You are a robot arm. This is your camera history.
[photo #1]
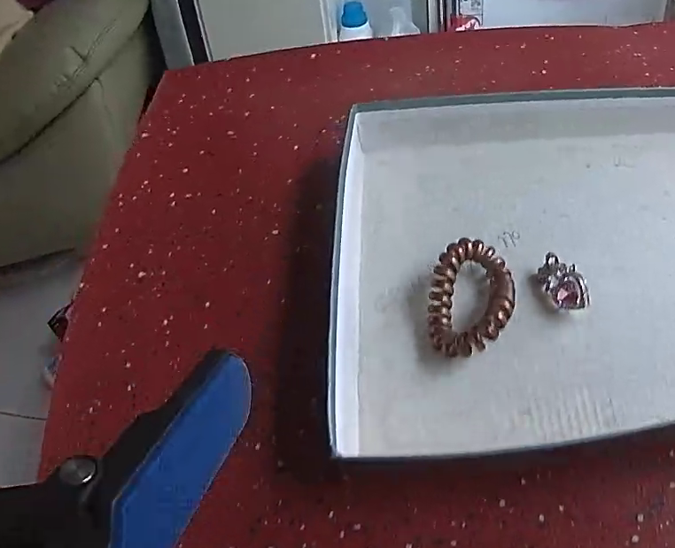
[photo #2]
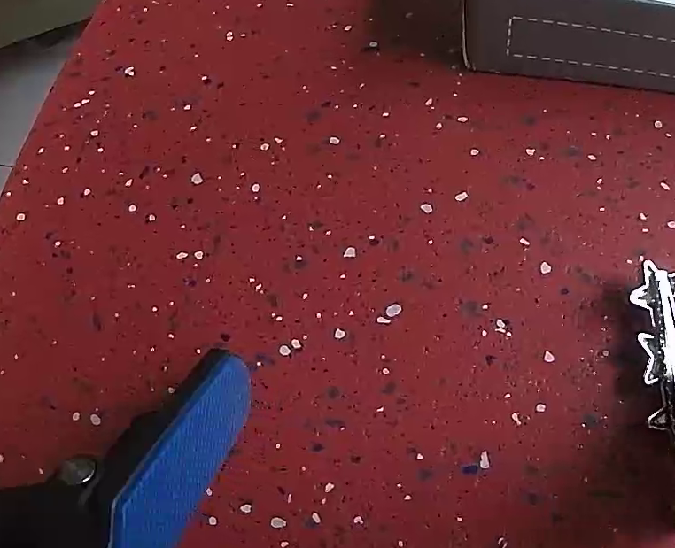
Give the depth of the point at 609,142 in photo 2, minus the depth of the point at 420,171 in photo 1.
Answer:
-7.1 inches
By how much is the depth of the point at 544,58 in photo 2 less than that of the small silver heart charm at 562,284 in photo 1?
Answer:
3.8 inches
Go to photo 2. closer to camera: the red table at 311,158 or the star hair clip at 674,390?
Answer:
the star hair clip
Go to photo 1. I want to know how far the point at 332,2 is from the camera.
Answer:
approx. 42.2 inches
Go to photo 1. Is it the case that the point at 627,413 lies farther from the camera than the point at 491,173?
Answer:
no
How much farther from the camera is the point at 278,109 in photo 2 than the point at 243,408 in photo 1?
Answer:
1.6 inches
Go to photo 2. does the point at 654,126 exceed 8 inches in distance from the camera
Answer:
no
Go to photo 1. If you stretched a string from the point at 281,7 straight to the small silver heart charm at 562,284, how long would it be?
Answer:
approx. 36.2 inches
